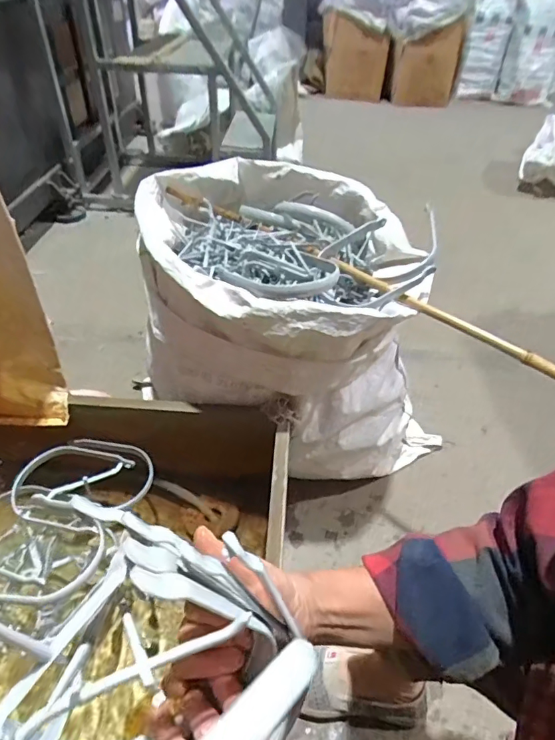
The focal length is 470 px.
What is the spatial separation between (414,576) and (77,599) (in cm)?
50.0

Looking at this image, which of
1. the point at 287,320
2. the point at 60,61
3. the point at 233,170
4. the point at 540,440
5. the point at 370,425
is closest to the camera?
the point at 287,320

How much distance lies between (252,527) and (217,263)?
1.530 ft

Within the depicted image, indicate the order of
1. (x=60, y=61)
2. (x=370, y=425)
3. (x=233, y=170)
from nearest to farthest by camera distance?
(x=370, y=425), (x=233, y=170), (x=60, y=61)

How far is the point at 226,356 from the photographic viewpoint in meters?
0.740

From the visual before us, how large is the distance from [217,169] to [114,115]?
167.3 cm

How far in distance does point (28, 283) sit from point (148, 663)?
0.607m

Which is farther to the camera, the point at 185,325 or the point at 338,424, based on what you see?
the point at 338,424

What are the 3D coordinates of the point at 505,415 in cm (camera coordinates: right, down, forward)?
(57.7, 11.5, 118.7)

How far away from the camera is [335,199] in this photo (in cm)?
90.6

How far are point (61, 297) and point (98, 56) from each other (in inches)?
48.63

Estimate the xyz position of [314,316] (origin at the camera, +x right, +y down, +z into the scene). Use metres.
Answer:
(0.051, -0.074, 0.644)

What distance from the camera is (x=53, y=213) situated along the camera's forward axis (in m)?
1.962

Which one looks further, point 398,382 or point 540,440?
point 540,440

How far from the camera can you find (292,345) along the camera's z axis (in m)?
0.682

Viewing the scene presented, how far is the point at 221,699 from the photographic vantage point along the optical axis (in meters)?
0.313

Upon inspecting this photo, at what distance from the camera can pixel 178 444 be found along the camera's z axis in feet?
2.801

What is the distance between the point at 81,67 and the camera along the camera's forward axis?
1.884 metres

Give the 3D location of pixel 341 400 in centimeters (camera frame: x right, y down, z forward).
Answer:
(10.8, 5.3, 79.8)

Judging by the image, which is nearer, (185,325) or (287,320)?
(287,320)

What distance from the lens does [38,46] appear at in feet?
5.209

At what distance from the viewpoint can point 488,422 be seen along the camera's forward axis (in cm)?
117.5

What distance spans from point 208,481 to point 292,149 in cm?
227.2
